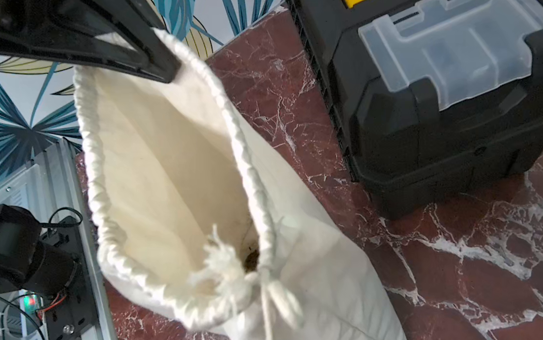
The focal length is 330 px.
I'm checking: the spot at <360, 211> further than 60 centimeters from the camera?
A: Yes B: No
B
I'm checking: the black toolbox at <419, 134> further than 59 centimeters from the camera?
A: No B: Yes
A
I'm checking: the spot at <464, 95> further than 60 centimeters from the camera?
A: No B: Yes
A
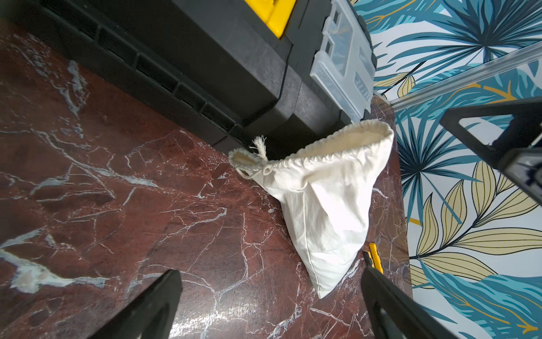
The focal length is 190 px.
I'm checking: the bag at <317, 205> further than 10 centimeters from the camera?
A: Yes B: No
A
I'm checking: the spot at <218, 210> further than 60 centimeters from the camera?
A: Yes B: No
B
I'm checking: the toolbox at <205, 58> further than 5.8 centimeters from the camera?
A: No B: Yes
B
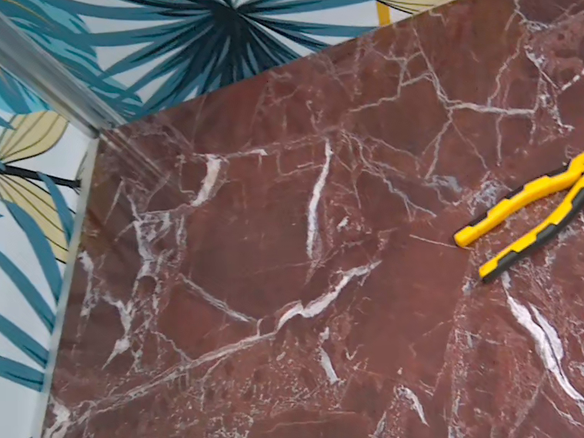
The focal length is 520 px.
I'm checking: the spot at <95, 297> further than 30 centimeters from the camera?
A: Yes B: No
A
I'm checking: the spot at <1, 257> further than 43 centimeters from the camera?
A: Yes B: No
A
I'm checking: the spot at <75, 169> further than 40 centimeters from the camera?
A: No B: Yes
B
